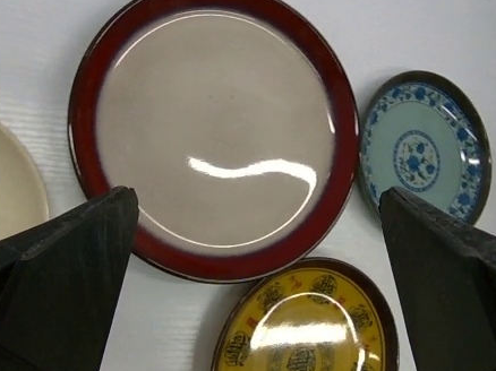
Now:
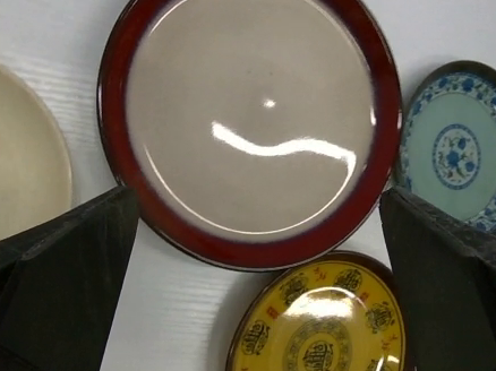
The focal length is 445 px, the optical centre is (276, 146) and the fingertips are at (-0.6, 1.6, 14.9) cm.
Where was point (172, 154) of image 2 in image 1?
[145, 178]
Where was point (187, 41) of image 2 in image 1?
[150, 72]
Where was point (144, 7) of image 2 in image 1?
[106, 44]
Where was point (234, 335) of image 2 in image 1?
[216, 347]
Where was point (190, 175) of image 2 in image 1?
[163, 197]
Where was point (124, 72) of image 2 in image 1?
[92, 105]
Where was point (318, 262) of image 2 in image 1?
[292, 270]
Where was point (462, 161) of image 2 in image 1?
[422, 164]
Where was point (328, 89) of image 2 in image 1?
[287, 108]
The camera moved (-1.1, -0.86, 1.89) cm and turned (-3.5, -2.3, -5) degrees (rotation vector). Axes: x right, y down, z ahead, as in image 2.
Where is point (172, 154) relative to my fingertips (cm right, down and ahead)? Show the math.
Same point in image 1: (145, 178)
Lens distortion: small
With the camera's turn undone = (145, 178) rotated by (3.5, 2.3, 5) degrees = (163, 140)
Shift in y = 140 - 154 = -14 px
Pixels from centre = 140 - 146 = -6 px
Depth = (focal length * move down - pixels from centre * move ahead) / shift = (445 * (-0.86) - (-6) * 1.89) / (-14) = (-382.7 - (-11.34)) / (-14) = -371.36 / (-14) = 26.5 cm
Right of the camera = (x - centre x) * depth / focal length = (172 - 276) * 26.5 / 445 = -6.2 cm
Down from the camera = (y - centre y) * depth / focal length = (154 - 146) * 26.5 / 445 = 0.5 cm
Offset = (right, down, depth) - fingertips = (-6.2, 0.5, 26.5) - (-0.6, 1.6, 14.9) = (-5.6, -1.1, 11.6) cm
Would the fingertips close on that exact spot? no
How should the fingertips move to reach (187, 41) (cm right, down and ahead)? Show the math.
Same point in image 1: (150, 72)
Lens distortion: small
With the camera's turn undone = (150, 72) rotated by (3.5, 2.3, 5) degrees = (176, 35)
Shift in x = 176 - 187 = -11 px
Pixels from centre = 176 - 276 = -100 px
Depth = (focal length * move right - pixels from centre * move ahead) / shift = (445 * (-1.1) - (-100) * 1.89) / (-11) = (-489.5 - (-189)) / (-11) = -300.5 / (-11) = 27.3 cm
Right of the camera = (x - centre x) * depth / focal length = (187 - 276) * 27.3 / 445 = -5.5 cm
Down from the camera = (y - centre y) * depth / focal length = (41 - 146) * 27.3 / 445 = -6.4 cm
Offset = (right, down, depth) - fingertips = (-5.5, -6.4, 27.3) - (-0.6, 1.6, 14.9) = (-4.9, -8.0, 12.4) cm
Would the fingertips close on that exact spot? no
